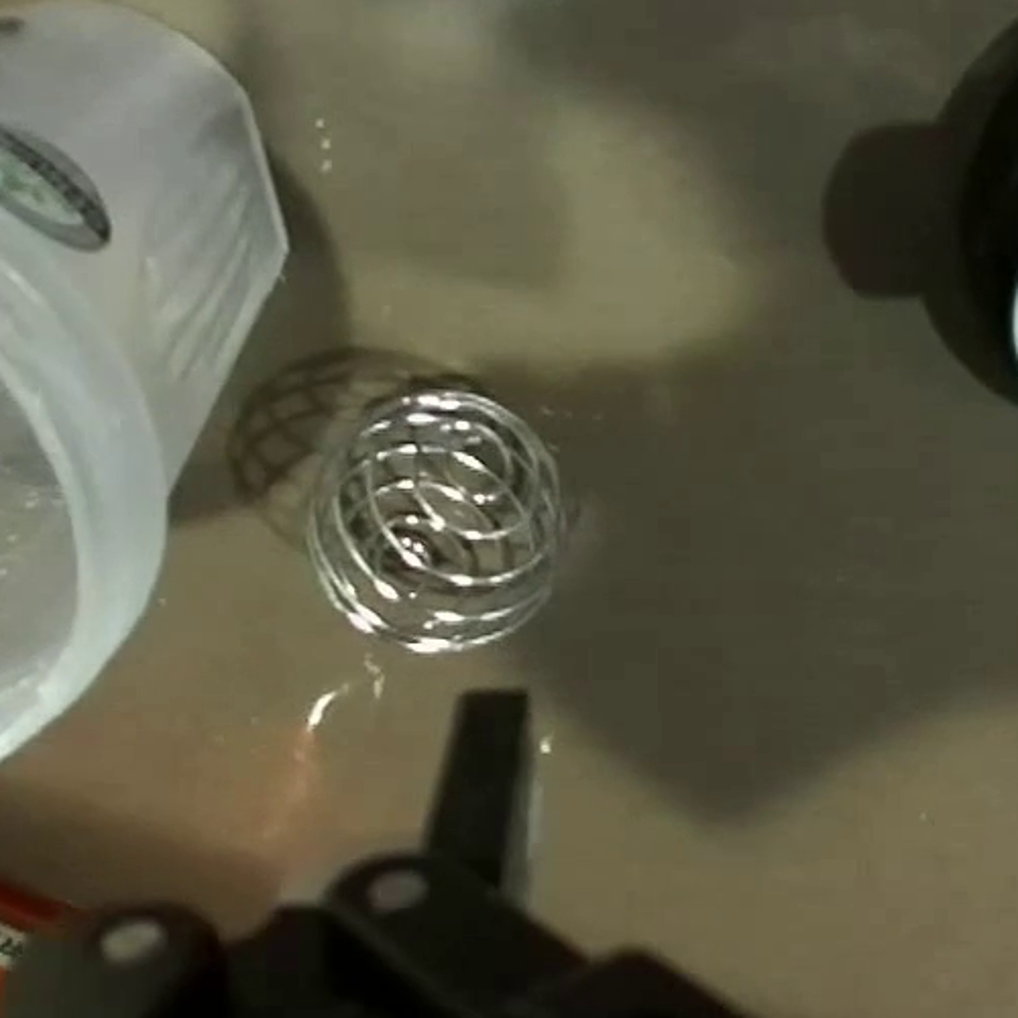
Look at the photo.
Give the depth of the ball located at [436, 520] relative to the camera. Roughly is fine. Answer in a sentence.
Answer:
The ball located at [436, 520] sits about 13 inches away.
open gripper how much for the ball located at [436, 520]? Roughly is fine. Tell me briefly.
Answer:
Roughly 2 inches.
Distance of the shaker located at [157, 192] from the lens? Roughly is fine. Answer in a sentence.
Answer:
The shaker located at [157, 192] sits about 9 inches away.
